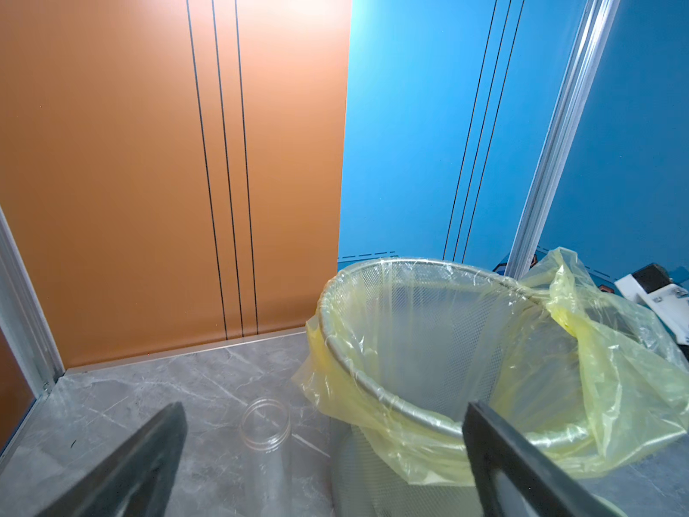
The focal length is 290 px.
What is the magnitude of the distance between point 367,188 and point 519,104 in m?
0.43

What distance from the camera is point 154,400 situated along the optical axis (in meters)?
0.50

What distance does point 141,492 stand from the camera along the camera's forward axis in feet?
0.24

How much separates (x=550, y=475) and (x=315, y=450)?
46.4 cm

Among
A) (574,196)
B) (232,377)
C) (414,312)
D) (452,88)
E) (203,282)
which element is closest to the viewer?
(414,312)

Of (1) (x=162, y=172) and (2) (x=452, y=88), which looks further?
(2) (x=452, y=88)

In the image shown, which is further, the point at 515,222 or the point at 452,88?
the point at 515,222

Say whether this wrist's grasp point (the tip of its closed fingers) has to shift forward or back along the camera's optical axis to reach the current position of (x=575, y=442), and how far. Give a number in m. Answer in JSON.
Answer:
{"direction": "forward", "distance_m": 0.103}

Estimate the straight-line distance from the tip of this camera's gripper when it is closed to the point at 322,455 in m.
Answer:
0.43

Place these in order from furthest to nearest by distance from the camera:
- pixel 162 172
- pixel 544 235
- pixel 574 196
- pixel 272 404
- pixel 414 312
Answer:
pixel 544 235, pixel 574 196, pixel 162 172, pixel 414 312, pixel 272 404

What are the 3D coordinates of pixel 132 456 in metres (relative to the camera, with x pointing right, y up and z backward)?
(-0.052, -0.046, -0.069)

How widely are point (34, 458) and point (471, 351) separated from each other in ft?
2.15

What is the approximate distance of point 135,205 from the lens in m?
0.50

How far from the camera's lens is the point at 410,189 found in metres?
0.71

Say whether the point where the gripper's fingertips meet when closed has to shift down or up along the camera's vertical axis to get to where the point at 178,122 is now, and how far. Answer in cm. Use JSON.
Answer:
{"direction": "up", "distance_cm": 26.9}

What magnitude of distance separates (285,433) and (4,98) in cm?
58.9

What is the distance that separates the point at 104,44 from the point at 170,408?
22.09 inches

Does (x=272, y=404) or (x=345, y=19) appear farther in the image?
(x=345, y=19)

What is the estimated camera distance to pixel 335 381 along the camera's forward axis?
25.2 centimetres

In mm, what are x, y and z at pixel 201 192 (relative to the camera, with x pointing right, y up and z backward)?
(-275, 118, -537)

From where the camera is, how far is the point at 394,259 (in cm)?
41.4

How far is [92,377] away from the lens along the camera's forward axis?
53.2 cm

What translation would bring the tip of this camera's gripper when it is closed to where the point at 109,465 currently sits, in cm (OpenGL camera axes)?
(-5.0, 0.3, 3.0)

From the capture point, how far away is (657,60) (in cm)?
61.3

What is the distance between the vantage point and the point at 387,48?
56.1cm

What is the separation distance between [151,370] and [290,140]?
1.670 ft

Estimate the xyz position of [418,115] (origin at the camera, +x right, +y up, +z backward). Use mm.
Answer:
(161, 294, -640)
